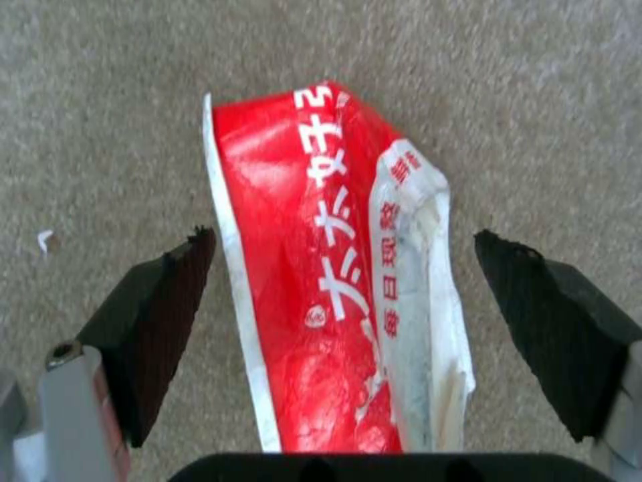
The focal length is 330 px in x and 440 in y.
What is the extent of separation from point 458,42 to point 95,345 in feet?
0.568

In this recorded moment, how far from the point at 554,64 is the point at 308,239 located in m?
0.143

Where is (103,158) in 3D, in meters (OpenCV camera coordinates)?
(-0.097, -0.028, 0.145)

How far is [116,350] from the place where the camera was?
0.230ft

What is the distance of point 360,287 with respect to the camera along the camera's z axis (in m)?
0.139

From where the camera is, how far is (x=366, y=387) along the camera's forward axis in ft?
0.456

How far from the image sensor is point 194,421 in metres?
0.148

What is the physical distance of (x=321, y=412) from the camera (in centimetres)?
14.0

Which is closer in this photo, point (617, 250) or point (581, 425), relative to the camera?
point (581, 425)

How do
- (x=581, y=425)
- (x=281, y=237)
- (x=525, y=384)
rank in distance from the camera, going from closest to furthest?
(x=581, y=425), (x=281, y=237), (x=525, y=384)

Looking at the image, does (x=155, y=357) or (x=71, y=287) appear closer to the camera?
(x=155, y=357)

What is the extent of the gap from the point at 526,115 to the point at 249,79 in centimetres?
13.7

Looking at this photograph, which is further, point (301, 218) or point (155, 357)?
point (301, 218)

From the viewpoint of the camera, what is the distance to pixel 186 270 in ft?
0.342

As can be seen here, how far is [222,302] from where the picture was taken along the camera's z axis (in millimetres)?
150

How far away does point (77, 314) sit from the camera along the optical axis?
0.144 m

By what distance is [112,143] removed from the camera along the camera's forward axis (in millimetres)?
145

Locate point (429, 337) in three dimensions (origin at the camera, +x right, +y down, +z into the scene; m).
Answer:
(0.031, 0.021, 0.095)

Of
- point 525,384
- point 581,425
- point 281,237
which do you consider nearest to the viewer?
point 581,425

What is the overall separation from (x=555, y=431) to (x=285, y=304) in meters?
0.145

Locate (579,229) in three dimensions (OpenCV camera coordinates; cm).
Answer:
(13.2, -0.5, 16.6)

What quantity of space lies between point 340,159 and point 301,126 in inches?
0.76

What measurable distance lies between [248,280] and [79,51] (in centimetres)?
10.8
